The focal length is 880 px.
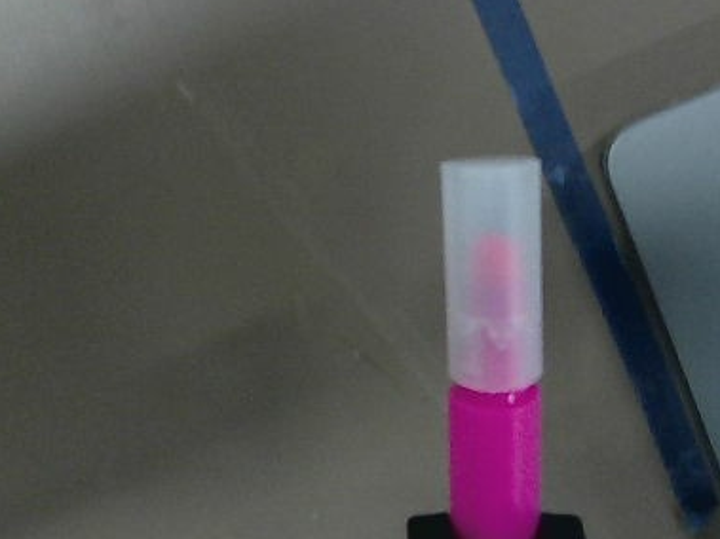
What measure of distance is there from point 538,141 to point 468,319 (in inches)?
3.13

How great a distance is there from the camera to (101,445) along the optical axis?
22.7cm

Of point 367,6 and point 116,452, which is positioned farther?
point 116,452

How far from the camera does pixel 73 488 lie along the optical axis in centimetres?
23.0

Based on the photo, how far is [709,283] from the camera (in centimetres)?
20.8

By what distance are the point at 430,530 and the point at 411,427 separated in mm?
76

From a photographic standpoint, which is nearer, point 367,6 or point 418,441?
point 367,6

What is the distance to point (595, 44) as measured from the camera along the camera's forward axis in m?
0.202

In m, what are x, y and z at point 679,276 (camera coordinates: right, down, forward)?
(0.077, 0.002, 0.208)

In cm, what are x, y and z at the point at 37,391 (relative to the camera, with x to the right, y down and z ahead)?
(-7.9, 3.0, 22.4)

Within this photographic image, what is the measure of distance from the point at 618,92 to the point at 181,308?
117 mm

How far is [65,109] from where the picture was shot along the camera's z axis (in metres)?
0.209

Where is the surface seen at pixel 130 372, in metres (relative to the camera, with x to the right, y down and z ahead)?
(-0.056, 0.025, 0.222)

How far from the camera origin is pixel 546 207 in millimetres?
211

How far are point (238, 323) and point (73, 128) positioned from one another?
0.060 metres

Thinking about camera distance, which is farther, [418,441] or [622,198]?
[418,441]

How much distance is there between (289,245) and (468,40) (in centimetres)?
6.4

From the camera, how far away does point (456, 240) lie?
0.468 ft

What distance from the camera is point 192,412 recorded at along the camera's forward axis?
224 mm

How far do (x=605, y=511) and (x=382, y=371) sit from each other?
0.229 ft

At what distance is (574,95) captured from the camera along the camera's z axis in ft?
0.671
